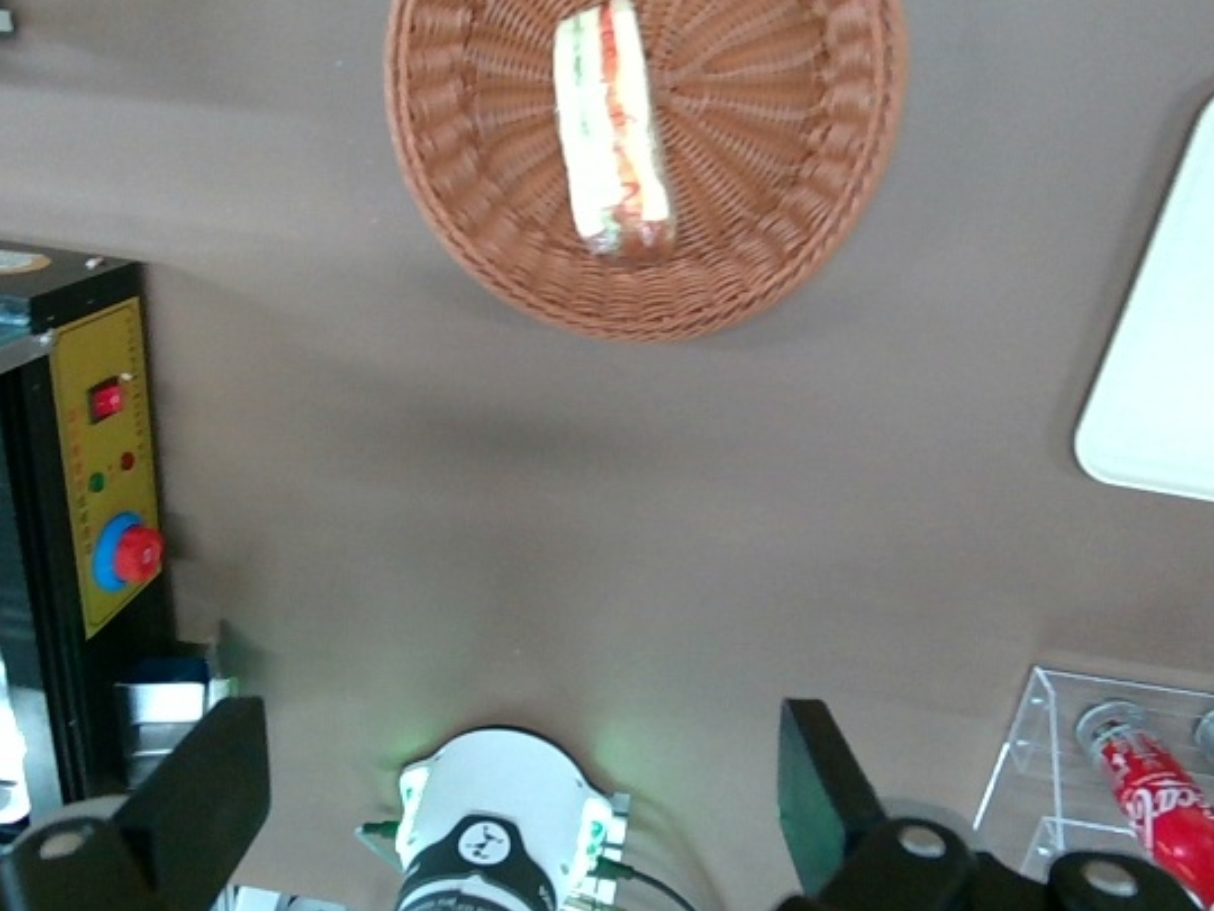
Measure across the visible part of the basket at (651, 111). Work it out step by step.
Real span ≈ 29.2 cm
Edge pixels: (390, 111), (900, 111)
Span in the image = 900 - 390 = 510 px
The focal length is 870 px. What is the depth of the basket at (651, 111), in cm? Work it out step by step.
Distance from the camera = focal length × real span / span in the image = 870 × 29.2 / 510 = 49.8 cm
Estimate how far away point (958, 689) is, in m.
0.682
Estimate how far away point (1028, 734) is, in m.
0.685
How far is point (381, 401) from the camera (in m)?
0.646
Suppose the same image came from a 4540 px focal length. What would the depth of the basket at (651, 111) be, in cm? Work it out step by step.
Distance from the camera = focal length × real span / span in the image = 4540 × 29.2 / 510 = 259.9 cm
